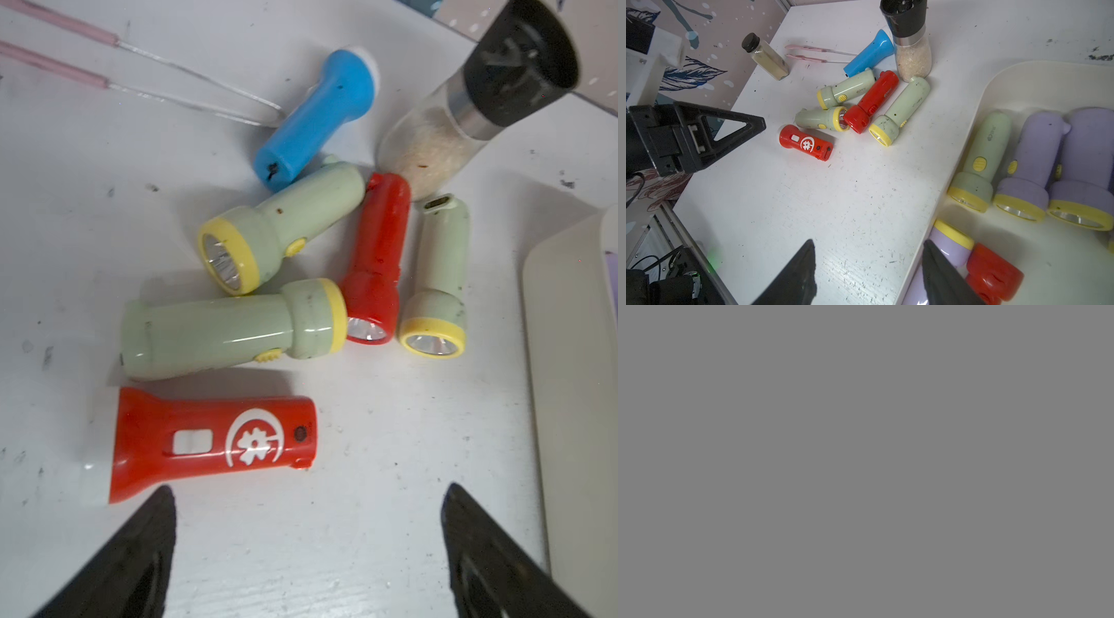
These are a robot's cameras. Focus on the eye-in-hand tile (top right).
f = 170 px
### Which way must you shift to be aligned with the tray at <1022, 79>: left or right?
Right

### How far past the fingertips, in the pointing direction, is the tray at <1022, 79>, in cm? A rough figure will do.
17 centimeters

